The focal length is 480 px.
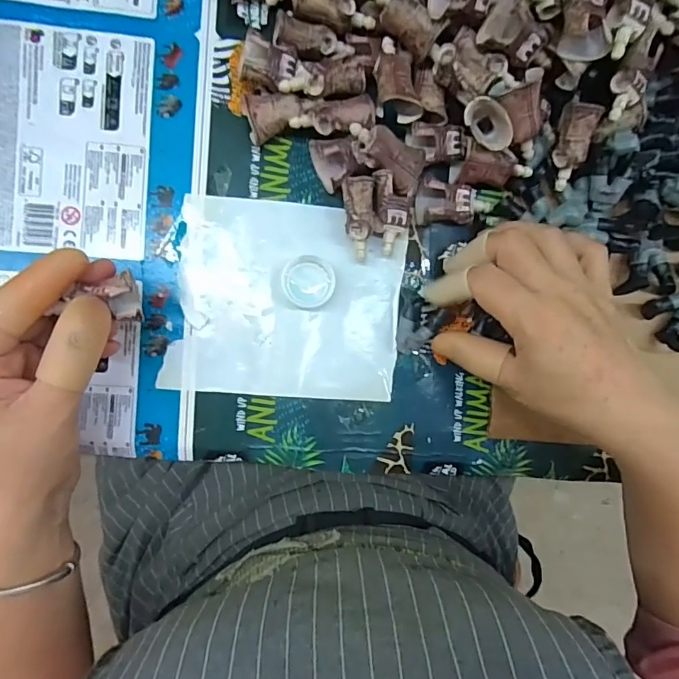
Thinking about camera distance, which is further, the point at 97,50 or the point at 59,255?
the point at 97,50

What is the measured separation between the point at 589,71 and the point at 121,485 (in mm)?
459

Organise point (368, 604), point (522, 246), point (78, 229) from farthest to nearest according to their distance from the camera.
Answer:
1. point (78, 229)
2. point (522, 246)
3. point (368, 604)

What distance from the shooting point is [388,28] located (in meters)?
0.289

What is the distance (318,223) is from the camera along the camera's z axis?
1.002 ft

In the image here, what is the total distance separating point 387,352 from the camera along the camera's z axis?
12.23 inches

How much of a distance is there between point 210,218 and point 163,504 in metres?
0.248

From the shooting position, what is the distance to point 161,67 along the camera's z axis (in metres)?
0.297

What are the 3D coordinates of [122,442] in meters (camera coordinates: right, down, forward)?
(-0.134, 0.064, 0.293)

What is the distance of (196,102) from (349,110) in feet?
0.315

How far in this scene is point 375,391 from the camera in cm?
30.9

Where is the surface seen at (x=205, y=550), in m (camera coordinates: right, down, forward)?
(-0.100, 0.158, 0.351)

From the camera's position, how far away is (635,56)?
286 millimetres

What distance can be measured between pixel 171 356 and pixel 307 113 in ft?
0.561

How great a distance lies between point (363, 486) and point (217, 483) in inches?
4.67

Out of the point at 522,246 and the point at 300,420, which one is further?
the point at 300,420

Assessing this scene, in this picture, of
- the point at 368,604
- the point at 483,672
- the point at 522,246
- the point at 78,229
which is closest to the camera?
the point at 483,672

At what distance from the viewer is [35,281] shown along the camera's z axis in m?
0.229

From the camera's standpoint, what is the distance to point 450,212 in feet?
0.994

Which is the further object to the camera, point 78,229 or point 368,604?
point 78,229

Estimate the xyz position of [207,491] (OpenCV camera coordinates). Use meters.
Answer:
(-0.106, 0.123, 0.380)

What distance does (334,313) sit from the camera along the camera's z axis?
30.5 cm

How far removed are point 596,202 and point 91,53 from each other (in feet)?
1.066
